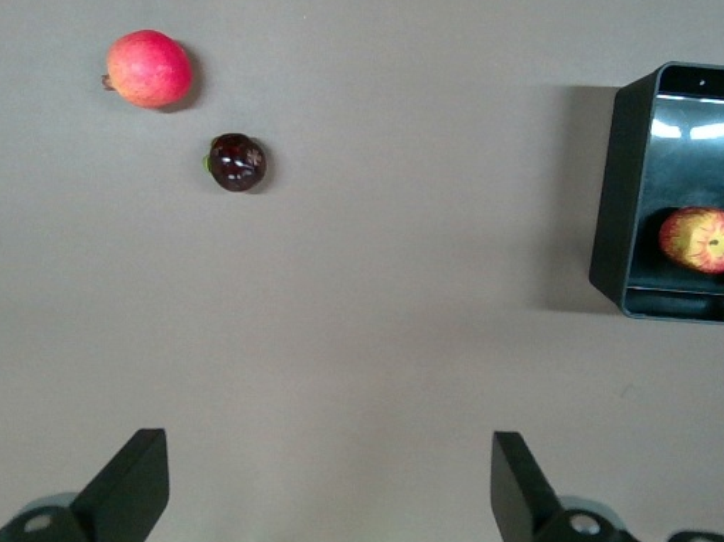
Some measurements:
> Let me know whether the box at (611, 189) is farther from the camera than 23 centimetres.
yep
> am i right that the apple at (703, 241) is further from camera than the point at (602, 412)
nope
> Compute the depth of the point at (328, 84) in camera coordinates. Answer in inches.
23.2 inches
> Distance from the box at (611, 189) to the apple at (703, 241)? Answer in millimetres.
103 millimetres
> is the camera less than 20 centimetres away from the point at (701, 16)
nope
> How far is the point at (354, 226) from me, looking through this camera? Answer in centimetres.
62.0 centimetres
